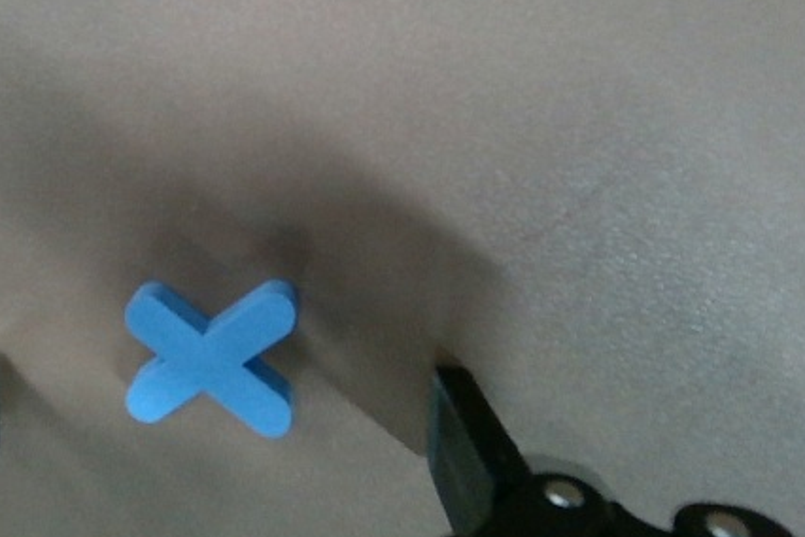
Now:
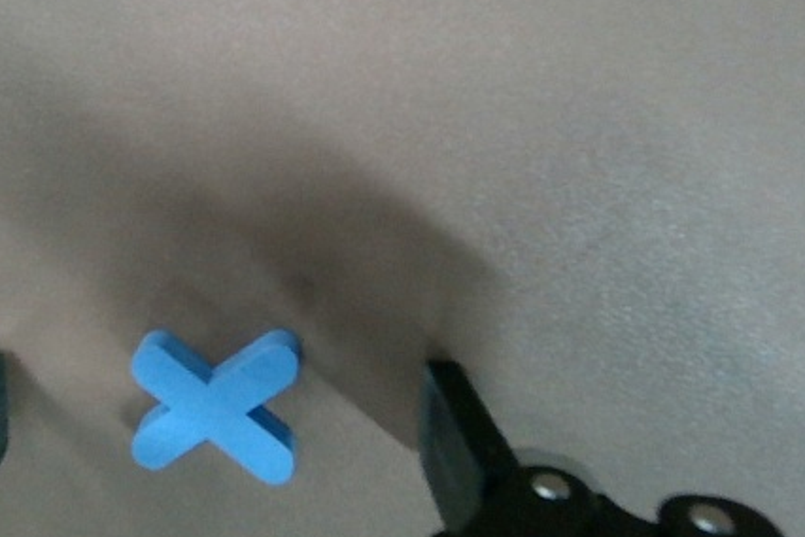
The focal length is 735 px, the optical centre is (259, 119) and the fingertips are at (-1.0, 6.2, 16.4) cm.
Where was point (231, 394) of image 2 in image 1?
[227, 344]
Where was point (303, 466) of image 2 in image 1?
[302, 430]
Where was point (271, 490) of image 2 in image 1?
[268, 444]
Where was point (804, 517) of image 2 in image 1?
out of view
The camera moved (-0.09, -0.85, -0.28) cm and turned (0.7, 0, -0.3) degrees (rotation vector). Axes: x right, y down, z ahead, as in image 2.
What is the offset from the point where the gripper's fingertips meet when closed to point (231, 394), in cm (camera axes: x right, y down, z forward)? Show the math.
Match in image 1: (227, 344)
Lens distortion: small
Corrected for the turn = (227, 344) rotated by (-0.7, 0, 0.3) degrees = (226, 354)
Parallax in y = 354 - 394 = -40 px
Pixels from centre = 354 - 119 = 235 px
Depth = (focal length * move down - pixels from centre * move ahead) / parallax = (735 * (-0.85) - 235 * (-0.28)) / (-40) = (-624.75 - (-65.8)) / (-40) = -558.95 / (-40) = 14.0 cm
Right of the camera = (x - centre x) * depth / focal length = (231 - 259) * 14.0 / 735 = -0.5 cm
Down from the camera = (y - centre y) * depth / focal length = (394 - 119) * 14.0 / 735 = 5.2 cm
From the fingertips = (right, down, depth) - fingertips = (-0.5, 5.2, 14.0) - (-1.0, 6.2, 16.4) = (0.5, -1.0, -2.4) cm
Between the fingers? maybe
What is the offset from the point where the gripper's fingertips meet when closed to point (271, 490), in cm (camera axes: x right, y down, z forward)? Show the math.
Match in image 1: (268, 444)
Lens distortion: small
Corrected for the turn = (268, 444) rotated by (-0.7, 0, 0.3) degrees = (266, 455)
Parallax in y = 455 - 490 = -35 px
Pixels from centre = 455 - 119 = 336 px
Depth = (focal length * move down - pixels from centre * move ahead) / parallax = (735 * (-0.85) - 336 * (-0.28)) / (-35) = (-624.75 - (-94.08)) / (-35) = -530.67 / (-35) = 15.2 cm
Right of the camera = (x - centre x) * depth / focal length = (271 - 259) * 15.2 / 735 = 0.2 cm
Down from the camera = (y - centre y) * depth / focal length = (490 - 119) * 15.2 / 735 = 7.7 cm
From the fingertips = (right, down, depth) - fingertips = (0.2, 7.7, 15.2) - (-1.0, 6.2, 16.4) = (1.2, 1.5, -1.2) cm
Between the fingers? maybe
